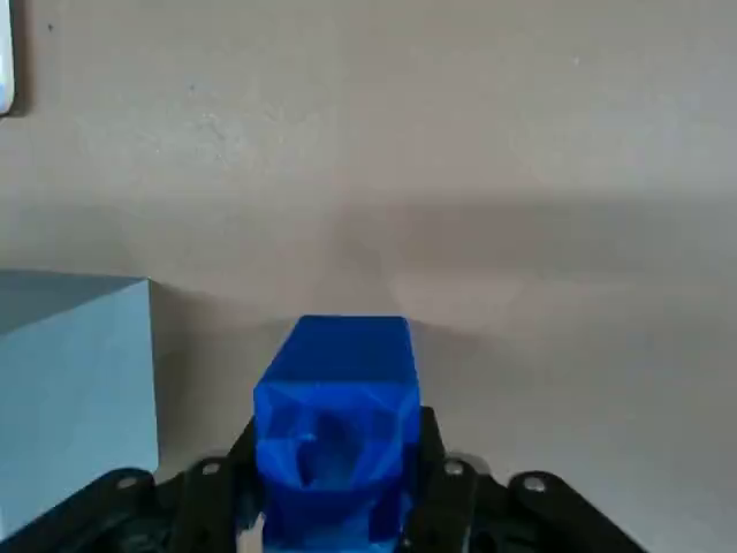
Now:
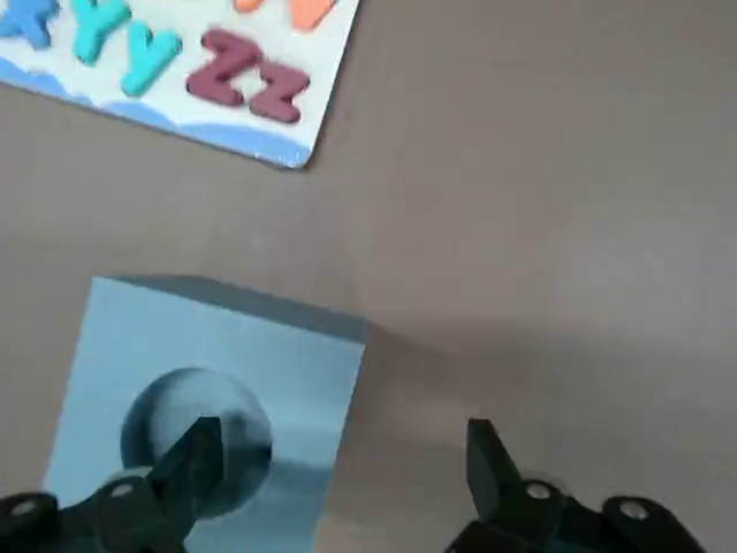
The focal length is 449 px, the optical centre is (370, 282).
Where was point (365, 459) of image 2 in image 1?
[190, 429]
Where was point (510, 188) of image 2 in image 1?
[271, 82]
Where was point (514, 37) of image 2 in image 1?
out of view
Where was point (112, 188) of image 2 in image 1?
out of view
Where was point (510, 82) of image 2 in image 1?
out of view
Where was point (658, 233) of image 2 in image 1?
[476, 99]
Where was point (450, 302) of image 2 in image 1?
[234, 242]
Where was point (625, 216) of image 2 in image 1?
[429, 85]
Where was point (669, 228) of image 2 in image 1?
[490, 90]
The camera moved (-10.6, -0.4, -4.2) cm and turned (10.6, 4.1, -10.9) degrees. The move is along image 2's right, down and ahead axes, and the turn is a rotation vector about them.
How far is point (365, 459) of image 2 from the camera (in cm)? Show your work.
In image 1: (190, 429)
Lens distortion: small
With the camera's turn undone = (190, 429) rotated by (-10.6, -4.1, 10.9) degrees = (100, 489)
Disparity in x = 100 - 365 = -265 px
Pixels from centre = 100 - 370 = -270 px
Depth = (focal length · move right - pixels from centre · move ahead) / disparity = (449 · (-10.6) - (-270) · (-4.2)) / (-265) = (-4759.4 - 1134) / (-265) = -5893.4 / (-265) = 22.2 cm
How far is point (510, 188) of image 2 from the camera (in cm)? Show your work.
In image 1: (271, 82)
Lens distortion: small
With the camera's turn undone = (271, 82) rotated by (-10.6, -4.1, 10.9) degrees = (275, 155)
Disparity in x = 275 - 510 = -235 px
Pixels from centre = 275 - 370 = -95 px
Depth = (focal length · move right - pixels from centre · move ahead) / disparity = (449 · (-10.6) - (-95) · (-4.2)) / (-235) = (-4759.4 - 399) / (-235) = -5158.4 / (-235) = 22.0 cm
